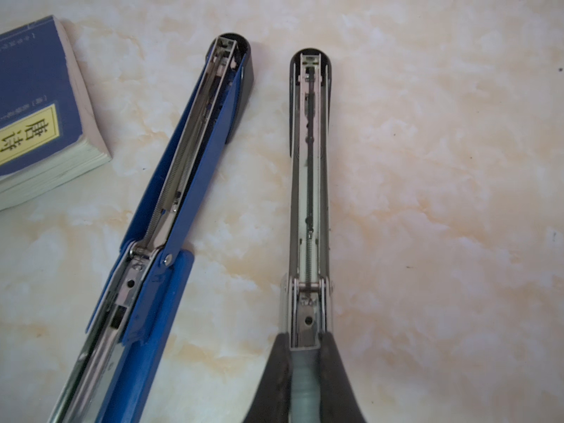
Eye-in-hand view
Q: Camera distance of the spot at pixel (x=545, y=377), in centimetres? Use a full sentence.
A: The camera sees the spot at pixel (x=545, y=377) at a depth of 12.4 cm.
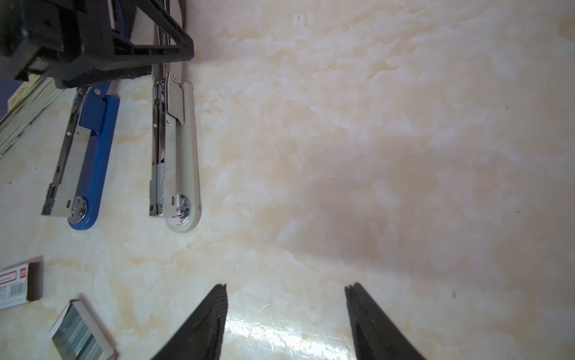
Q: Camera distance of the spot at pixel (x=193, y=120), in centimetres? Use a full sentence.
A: The camera sees the spot at pixel (x=193, y=120) at a depth of 22.2 cm.
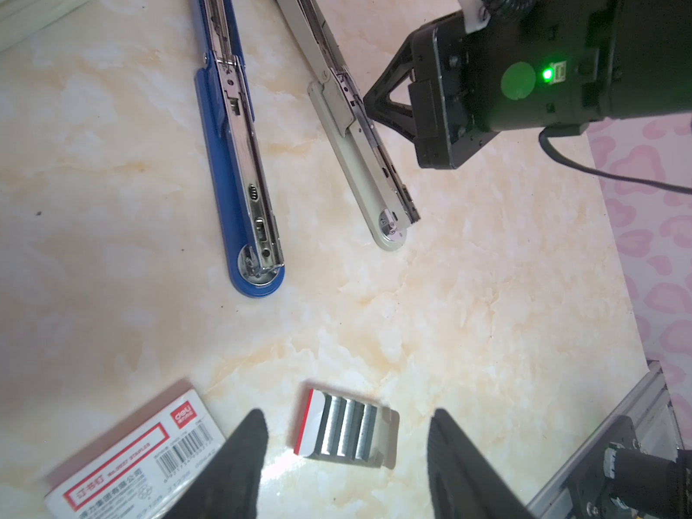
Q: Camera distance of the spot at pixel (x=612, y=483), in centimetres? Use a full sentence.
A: The camera sees the spot at pixel (x=612, y=483) at a depth of 36.8 cm.
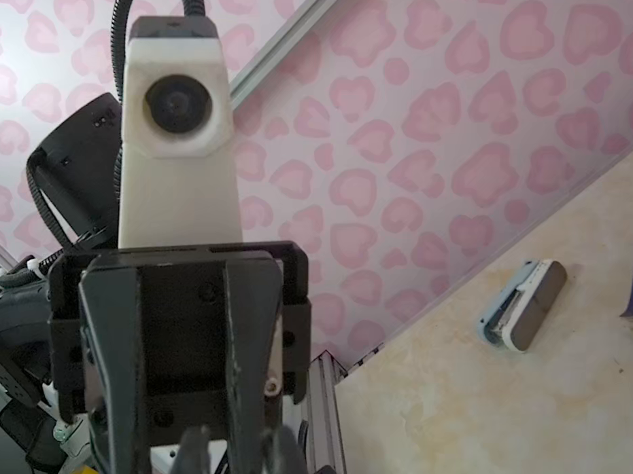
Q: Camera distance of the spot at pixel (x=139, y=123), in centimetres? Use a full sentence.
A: The camera sees the spot at pixel (x=139, y=123) at a depth of 13.9 cm.
